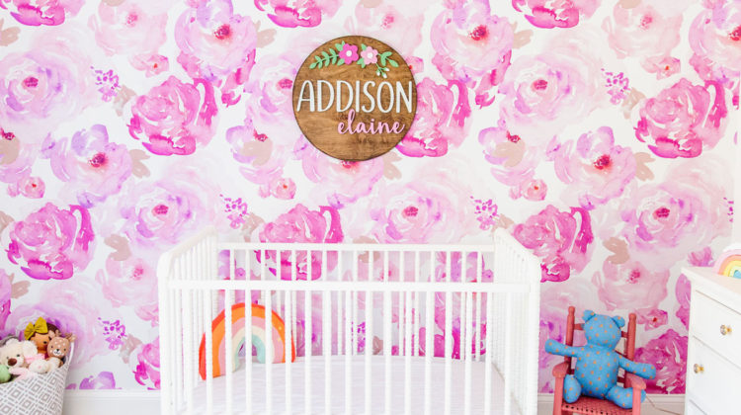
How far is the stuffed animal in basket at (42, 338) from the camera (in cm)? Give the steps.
Edge pixels: (39, 317), (47, 356)
Physical size ~ 15.9 cm
Size in the image = sqrt((47 - 39)**2 + (356 - 317)**2) = 40 px
Focal length ~ 620 px
Depth = focal length * physical size / size in the image = 620 * 15.9 / 40 = 246.4 cm
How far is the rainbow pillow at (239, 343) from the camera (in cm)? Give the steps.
Edge pixels: (198, 349), (295, 348)
Physical size ~ 35.5 cm
Size in the image = sqrt((295 - 198)**2 + (349 - 348)**2) = 97 px
Depth = focal length * physical size / size in the image = 620 * 35.5 / 97 = 226.9 cm
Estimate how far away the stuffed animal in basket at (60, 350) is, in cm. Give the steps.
Edge pixels: (56, 335), (56, 368)
Physical size ~ 13.2 cm
Size in the image = 368 - 335 = 33 px
Depth = focal length * physical size / size in the image = 620 * 13.2 / 33 = 248.0 cm
